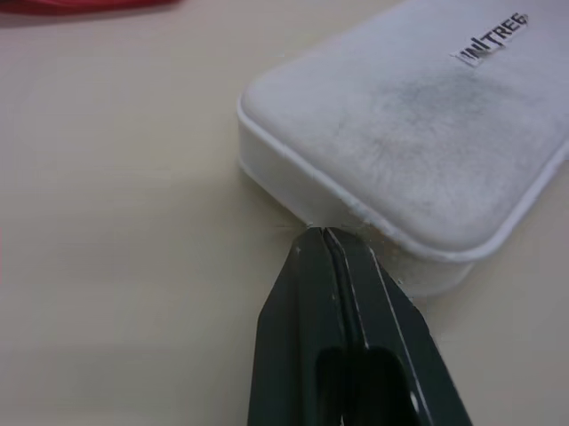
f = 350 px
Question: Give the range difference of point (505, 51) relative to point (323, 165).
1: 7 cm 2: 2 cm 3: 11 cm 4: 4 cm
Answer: 4

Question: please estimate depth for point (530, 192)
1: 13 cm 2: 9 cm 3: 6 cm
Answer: 2

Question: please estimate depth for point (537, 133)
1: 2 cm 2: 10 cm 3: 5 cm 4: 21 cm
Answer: 2

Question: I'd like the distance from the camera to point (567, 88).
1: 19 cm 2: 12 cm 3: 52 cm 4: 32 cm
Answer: 2

